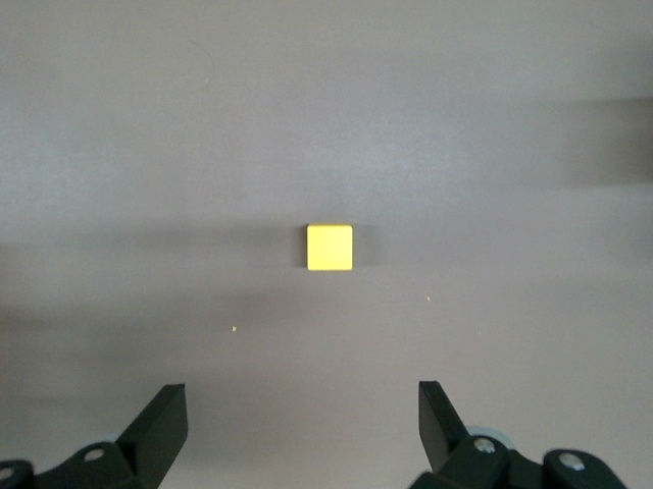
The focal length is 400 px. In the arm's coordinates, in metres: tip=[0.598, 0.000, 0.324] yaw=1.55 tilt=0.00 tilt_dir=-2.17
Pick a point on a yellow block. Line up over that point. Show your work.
Yellow block: pixel (330, 252)
Where the gripper would land: (317, 271)
Gap right in the picture ≈ 0.015 m
Gap up in the picture ≈ 0.021 m
Picture right, in the arm's axes = (cos(yaw), sin(yaw)) = (cos(1.55), sin(1.55)) = (0.021, 1.000)
Picture up, in the arm's axes = (-sin(yaw), cos(yaw)) = (-1.000, 0.021)
Move = gap right · picture right + gap up · picture up = 0.015 · (0.021, 1.000) + 0.021 · (-1.000, 0.021) = (-0.021, 0.015) m
Goal = tip + move = (0.598, 0.000) + (-0.021, 0.015) = (0.577, 0.015) m
Distance to move = √((-0.021)² + 0.015²) = 0.026 m
Lined up before the move (within 0.02 m)? 0.026 ≥ 0.02, so no
